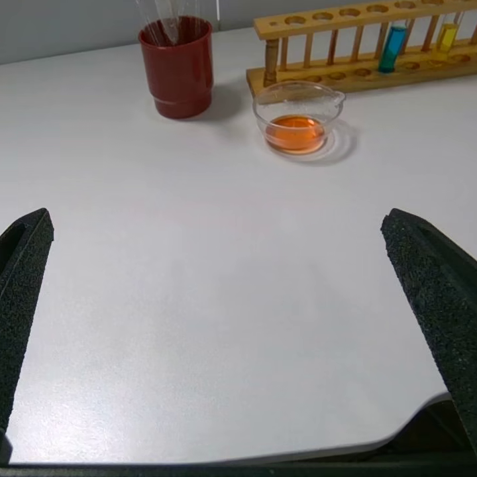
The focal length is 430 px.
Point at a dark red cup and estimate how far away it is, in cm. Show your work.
Position in the image: (179, 70)
Endpoints: (146, 73), (211, 62)
Size in the image = √((211 - 146)² + (73 - 62)²) = 66 px
Physical size ≈ 7.3 cm
Depth = focal length · physical size / size in the image = 430 · 7.3 / 66 = 47.6 cm
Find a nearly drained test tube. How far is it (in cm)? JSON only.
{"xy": [395, 40], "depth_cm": 47.6}
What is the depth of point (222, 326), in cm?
31.5
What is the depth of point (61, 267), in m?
0.372
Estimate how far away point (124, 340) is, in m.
0.317
